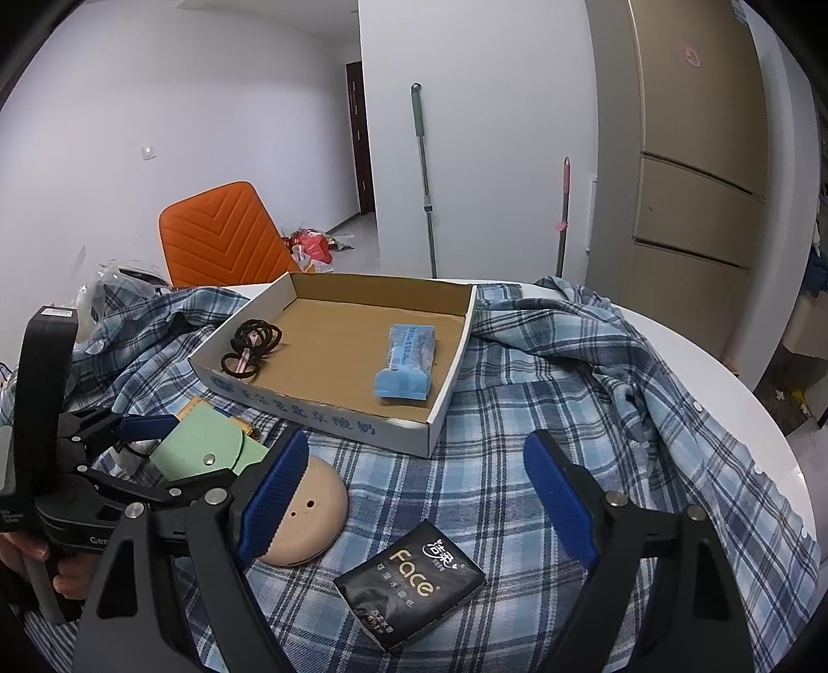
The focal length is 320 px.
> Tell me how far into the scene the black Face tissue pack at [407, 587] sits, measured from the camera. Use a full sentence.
From where the picture was taken, the black Face tissue pack at [407, 587] is about 121mm away.
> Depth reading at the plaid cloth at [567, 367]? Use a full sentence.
The estimated depth of the plaid cloth at [567, 367] from the camera is 274mm.
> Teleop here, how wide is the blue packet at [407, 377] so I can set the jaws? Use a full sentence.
From the image, the width of the blue packet at [407, 377] is estimated at 36mm.
